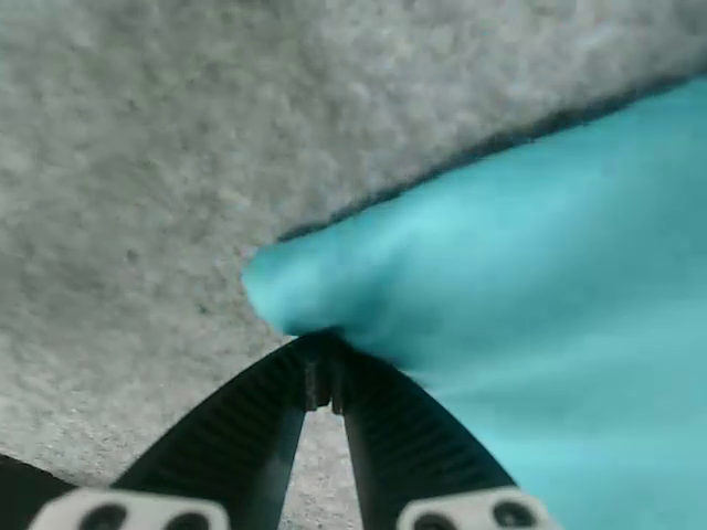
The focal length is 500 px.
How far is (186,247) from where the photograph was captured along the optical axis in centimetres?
11.8

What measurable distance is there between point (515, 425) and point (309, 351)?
2.50 inches

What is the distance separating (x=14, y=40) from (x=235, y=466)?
8.5 centimetres

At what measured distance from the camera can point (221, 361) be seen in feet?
0.482

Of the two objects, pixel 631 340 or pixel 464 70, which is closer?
pixel 464 70

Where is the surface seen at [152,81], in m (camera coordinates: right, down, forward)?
(-0.038, -0.033, 0.091)

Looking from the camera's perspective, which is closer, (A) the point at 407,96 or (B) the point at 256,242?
(A) the point at 407,96

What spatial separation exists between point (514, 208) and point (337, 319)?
1.84 inches

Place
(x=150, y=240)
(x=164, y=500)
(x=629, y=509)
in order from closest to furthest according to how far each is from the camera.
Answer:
(x=164, y=500), (x=150, y=240), (x=629, y=509)

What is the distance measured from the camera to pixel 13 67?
0.092 meters

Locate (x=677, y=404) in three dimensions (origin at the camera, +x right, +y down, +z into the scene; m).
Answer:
(0.084, 0.037, 0.133)

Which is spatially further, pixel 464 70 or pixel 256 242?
pixel 256 242

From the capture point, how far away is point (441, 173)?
97mm

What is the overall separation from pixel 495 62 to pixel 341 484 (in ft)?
0.544

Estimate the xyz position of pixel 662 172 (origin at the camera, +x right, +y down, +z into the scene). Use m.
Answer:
(0.053, -0.017, 0.089)

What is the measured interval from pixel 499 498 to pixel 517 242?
0.047 m

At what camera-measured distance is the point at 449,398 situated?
13.3 cm

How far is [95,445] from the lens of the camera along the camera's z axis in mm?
194

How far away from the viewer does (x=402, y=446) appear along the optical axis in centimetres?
9.2

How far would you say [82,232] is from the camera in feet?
0.387

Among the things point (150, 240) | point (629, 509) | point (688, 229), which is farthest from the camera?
point (629, 509)

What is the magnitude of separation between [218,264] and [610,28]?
92 millimetres

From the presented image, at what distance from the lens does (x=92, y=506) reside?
0.070 metres
